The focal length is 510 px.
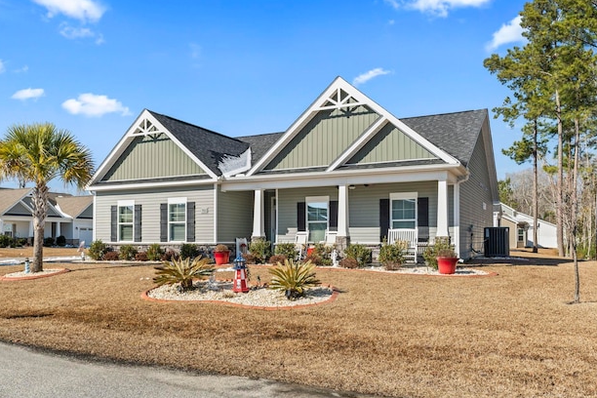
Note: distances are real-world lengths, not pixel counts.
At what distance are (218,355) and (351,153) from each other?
41.2 feet

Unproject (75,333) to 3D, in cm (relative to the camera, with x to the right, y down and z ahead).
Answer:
(-389, 234, 885)

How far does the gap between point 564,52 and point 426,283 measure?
20.1 m

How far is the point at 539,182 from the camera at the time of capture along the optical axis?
6032cm

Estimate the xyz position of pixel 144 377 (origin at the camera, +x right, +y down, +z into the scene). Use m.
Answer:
(-1.88, 2.17, 6.21)

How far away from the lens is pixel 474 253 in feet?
73.6

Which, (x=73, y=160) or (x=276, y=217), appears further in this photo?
(x=276, y=217)

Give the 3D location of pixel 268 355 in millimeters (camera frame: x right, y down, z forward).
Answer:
(-422, 2220, 7224)

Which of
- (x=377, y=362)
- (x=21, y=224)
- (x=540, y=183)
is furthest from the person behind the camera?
(x=540, y=183)

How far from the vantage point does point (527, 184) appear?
75.9 m

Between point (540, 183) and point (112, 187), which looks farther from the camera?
point (540, 183)

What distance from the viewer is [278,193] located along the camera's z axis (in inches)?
844

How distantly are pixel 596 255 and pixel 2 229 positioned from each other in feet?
145

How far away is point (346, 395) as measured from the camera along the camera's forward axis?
5.55 m

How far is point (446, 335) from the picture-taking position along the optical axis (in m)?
8.21

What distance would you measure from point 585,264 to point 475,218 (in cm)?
471

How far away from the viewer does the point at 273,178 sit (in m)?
19.9

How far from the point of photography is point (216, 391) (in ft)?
18.4

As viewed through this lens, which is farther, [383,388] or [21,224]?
[21,224]

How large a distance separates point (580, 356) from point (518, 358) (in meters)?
0.88

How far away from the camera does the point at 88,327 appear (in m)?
9.32

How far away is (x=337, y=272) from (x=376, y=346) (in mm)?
7536

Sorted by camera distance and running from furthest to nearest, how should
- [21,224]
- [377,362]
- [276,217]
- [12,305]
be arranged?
[21,224] → [276,217] → [12,305] → [377,362]
